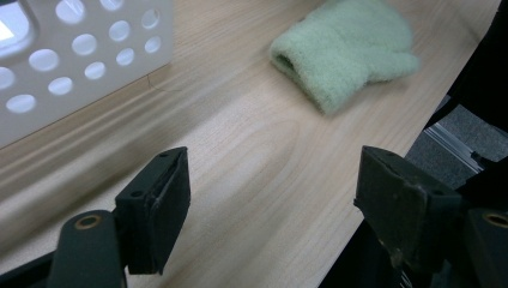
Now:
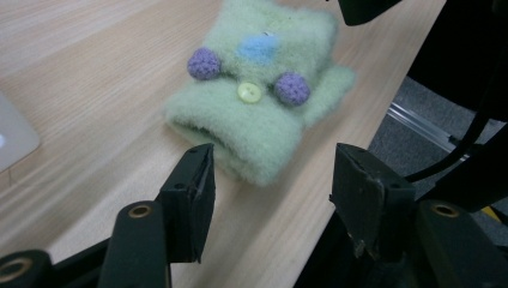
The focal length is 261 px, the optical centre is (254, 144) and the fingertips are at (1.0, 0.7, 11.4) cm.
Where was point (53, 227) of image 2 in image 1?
[184, 124]
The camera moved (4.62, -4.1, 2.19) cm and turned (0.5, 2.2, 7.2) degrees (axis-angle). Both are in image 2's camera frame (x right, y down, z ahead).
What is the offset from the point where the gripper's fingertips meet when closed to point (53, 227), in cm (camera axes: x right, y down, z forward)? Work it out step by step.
Match in image 1: (184, 124)
Lens distortion: small
Without the rotation = (184, 124) rotated by (-0.5, -2.2, -7.2) degrees = (171, 136)
Shift in x = 171 − 53 = 118 px
Pixels from centre = 171 − 254 = -83 px
Depth = (focal length × move right − pixels from centre × move ahead) / shift = (261 × 4.62 − (-83) × 2.19) / 118 = (1205.82 − (-181.77)) / 118 = 1387.59 / 118 = 11.8 cm
Right of the camera = (x − centre x) × depth / focal length = (53 − 254) × 11.8 / 261 = -9.1 cm
Down from the camera = (y − centre y) × depth / focal length = (227 − 144) × 11.8 / 261 = 3.8 cm
Offset = (right, down, depth) − fingertips = (-9.1, 3.8, 11.8) − (1.0, 0.7, 11.4) = (-10.1, 3.1, 0.4) cm
Would the fingertips close on that exact spot? no
